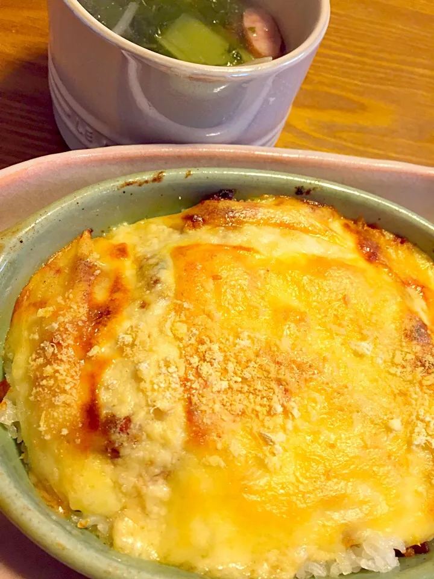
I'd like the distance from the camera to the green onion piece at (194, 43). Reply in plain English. Somewhere near 10.0 inches.
